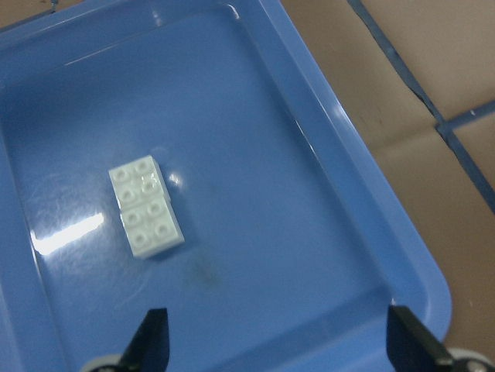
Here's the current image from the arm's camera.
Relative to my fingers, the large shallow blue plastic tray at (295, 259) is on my right.
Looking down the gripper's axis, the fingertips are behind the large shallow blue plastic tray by 9 centimetres.
